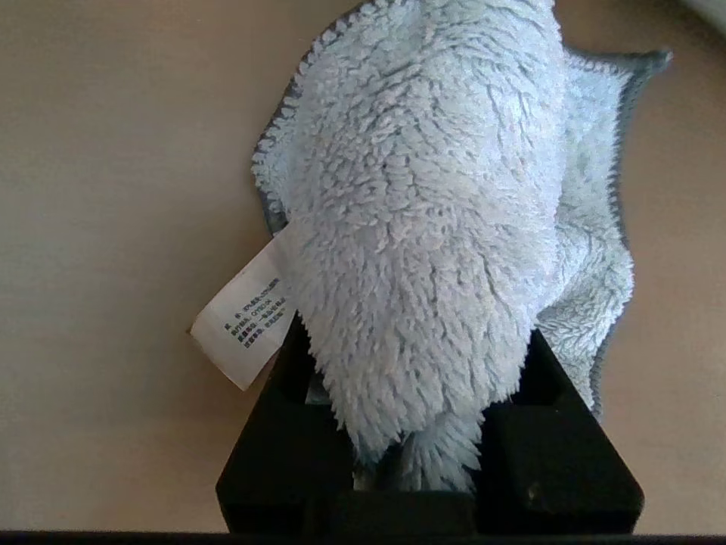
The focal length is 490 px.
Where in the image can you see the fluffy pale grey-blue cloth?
[435,228]

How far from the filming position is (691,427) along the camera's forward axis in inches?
9.24

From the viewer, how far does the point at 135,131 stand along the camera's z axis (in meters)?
0.175

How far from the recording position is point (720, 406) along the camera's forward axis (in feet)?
0.781

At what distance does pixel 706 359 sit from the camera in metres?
0.234
